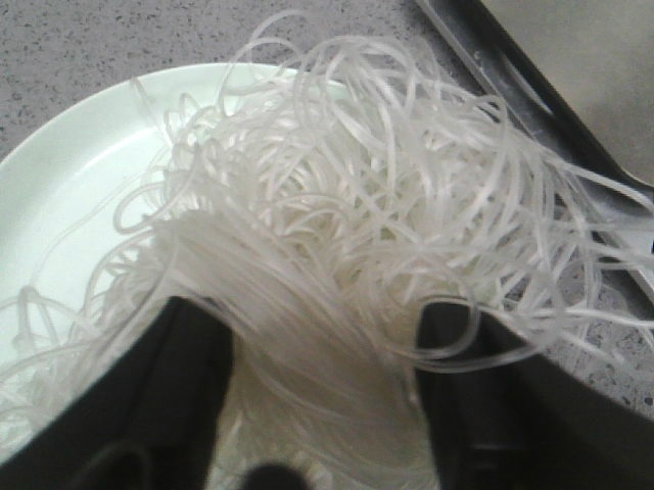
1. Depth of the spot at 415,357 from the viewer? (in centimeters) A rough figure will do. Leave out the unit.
10
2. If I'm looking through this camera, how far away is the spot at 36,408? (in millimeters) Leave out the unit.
157
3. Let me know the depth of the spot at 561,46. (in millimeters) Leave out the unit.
186
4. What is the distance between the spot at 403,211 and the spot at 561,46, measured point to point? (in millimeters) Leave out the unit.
103
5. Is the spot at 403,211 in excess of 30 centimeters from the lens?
No
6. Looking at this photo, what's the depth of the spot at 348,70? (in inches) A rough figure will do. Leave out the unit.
7
